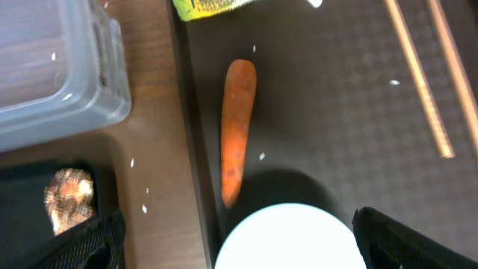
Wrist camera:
Question: Width across the orange carrot, please. Report lengths in centimetres. Digits only.
Answer: 2.4

Question: Next: overall length of the orange carrot. Report lengths in centimetres. Digits only.
Answer: 13.7

Question: Based on this photo, what's the distance between the orange carrot at [240, 87] and the white bowl at [291, 236] in centimetres? Digits only.
Answer: 13.5

